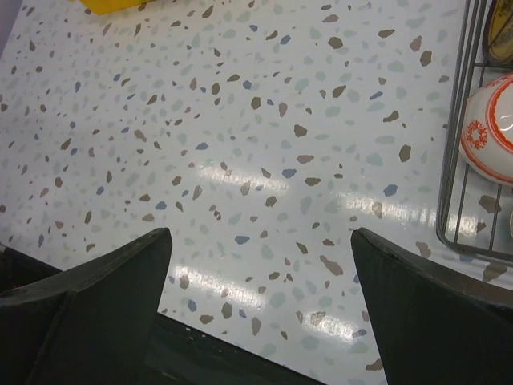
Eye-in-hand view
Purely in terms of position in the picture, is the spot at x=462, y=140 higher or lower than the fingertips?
higher
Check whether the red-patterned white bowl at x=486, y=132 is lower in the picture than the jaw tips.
no
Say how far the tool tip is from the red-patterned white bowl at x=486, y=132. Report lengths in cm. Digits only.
24.9
